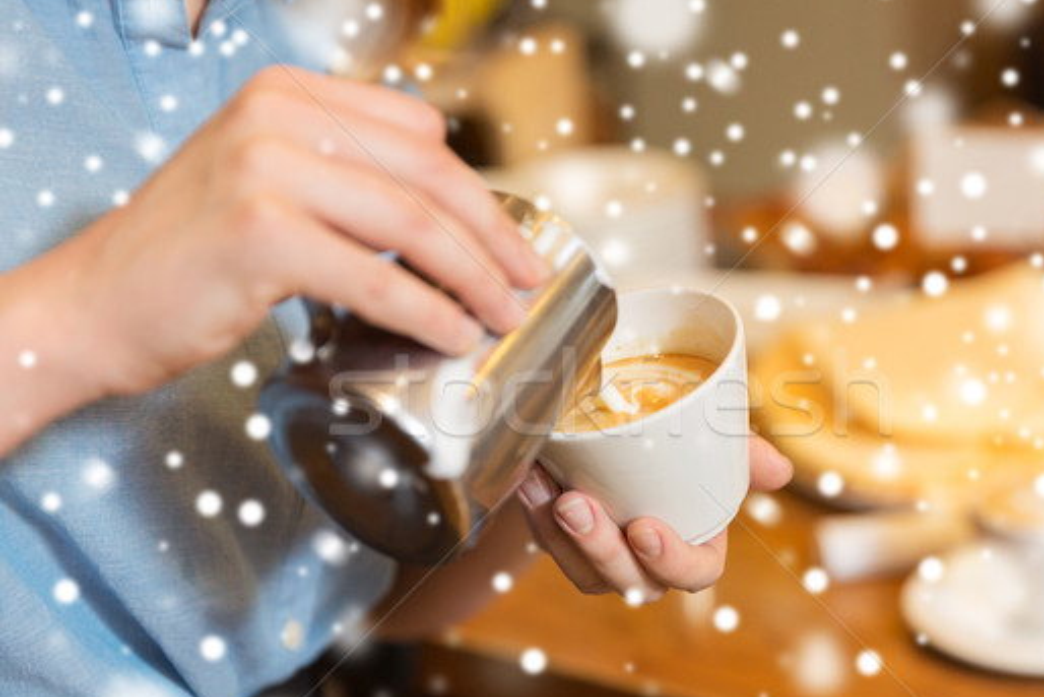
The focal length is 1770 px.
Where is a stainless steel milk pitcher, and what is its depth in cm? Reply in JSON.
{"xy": [439, 407], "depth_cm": 54.6}
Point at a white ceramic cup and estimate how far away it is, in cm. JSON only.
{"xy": [675, 435], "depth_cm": 63.1}
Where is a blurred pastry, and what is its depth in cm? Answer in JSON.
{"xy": [953, 393], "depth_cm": 95.7}
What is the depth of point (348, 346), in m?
0.55
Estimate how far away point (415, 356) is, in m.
0.54
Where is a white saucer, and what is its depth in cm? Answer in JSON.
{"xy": [998, 637], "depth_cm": 80.4}
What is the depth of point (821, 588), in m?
0.86
